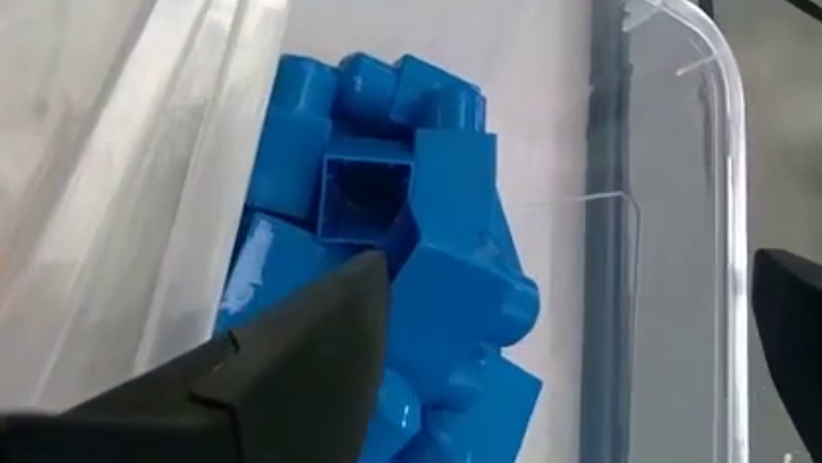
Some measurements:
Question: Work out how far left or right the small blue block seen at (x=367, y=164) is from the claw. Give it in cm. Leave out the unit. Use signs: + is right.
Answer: -6.2

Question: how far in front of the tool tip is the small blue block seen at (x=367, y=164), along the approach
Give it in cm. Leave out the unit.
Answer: 12.6

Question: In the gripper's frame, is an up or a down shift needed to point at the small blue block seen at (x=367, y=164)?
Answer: down

